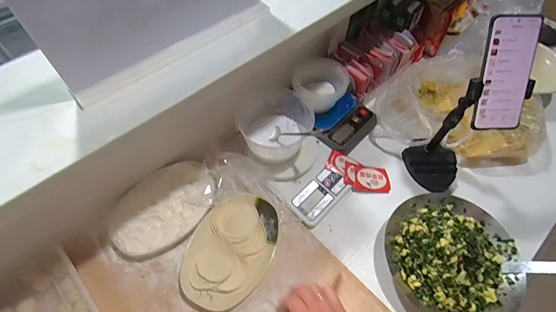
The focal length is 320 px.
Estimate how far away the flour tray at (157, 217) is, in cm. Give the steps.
Edge pixels: (111, 246), (207, 181)
True size ~ 20.9 cm
Size in pixels = sqrt((207 - 111)**2 + (246 - 181)**2) = 116 px
Distance = focal length * true size / size in pixels = 320 * 20.9 / 116 = 57.7 cm
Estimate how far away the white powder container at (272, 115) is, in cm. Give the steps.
Edge pixels: (249, 150), (303, 101)
True size ~ 14.6 cm
Size in pixels = sqrt((303 - 249)**2 + (150 - 101)**2) = 73 px
Distance = focal length * true size / size in pixels = 320 * 14.6 / 73 = 64.0 cm
